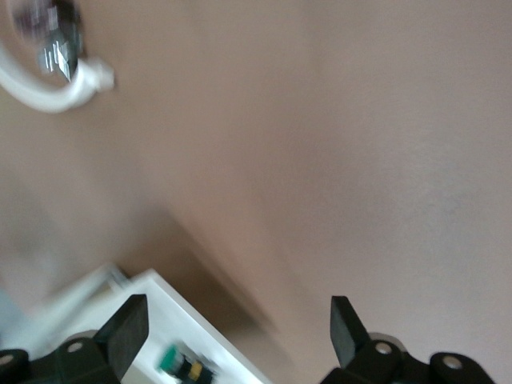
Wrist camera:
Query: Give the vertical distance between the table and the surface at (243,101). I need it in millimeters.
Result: Its height is 0mm.
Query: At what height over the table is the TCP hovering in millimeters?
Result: The tips are 186mm up.
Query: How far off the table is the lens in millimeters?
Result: The camera is at 283mm.
